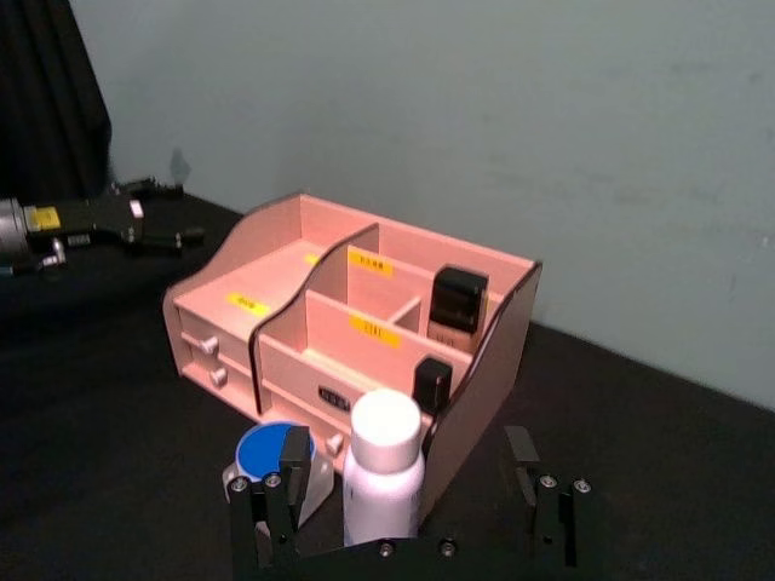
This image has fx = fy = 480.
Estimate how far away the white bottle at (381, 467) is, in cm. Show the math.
Actual span ≈ 4.1 cm
Opposite edges: (344, 467), (424, 467)
Apparent span = 424 − 344 = 80 px
Depth = focal length × actual span / apparent span = 480 × 4.1 / 80 = 24.6 cm
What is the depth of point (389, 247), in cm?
48.4
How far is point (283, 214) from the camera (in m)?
0.515
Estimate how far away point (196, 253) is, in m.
0.698
